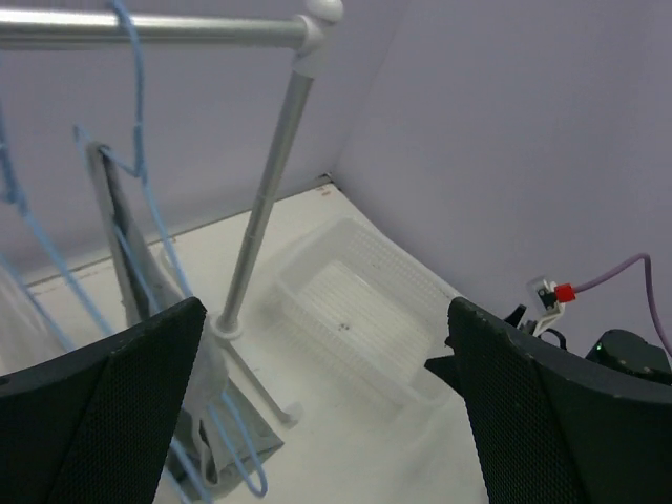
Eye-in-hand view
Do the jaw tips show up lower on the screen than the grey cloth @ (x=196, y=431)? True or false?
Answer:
false
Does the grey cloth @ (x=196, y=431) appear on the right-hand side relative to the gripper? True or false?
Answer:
false
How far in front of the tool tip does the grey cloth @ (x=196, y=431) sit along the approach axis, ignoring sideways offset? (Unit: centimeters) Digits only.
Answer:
6.4
